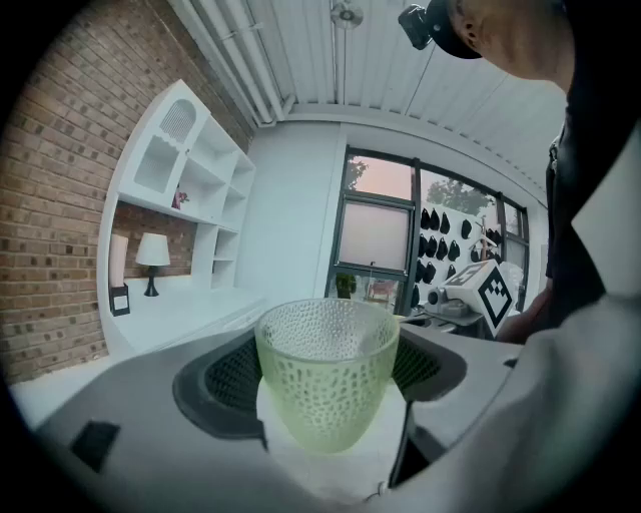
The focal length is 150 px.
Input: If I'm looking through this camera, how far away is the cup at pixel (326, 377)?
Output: 1.8 inches
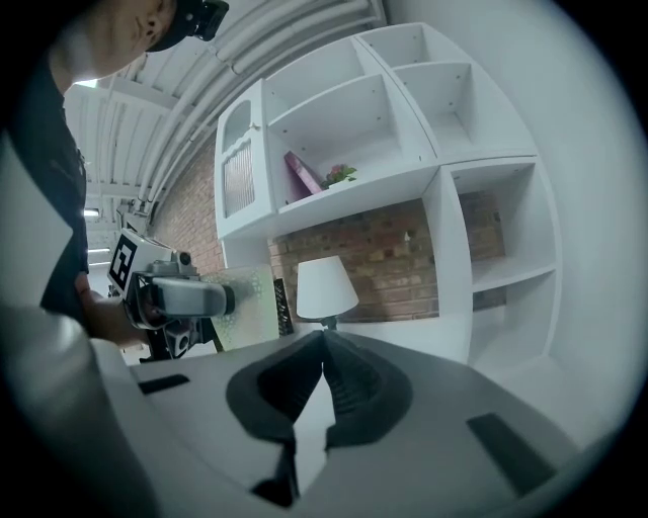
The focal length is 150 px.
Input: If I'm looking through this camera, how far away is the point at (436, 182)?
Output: 11.0 inches
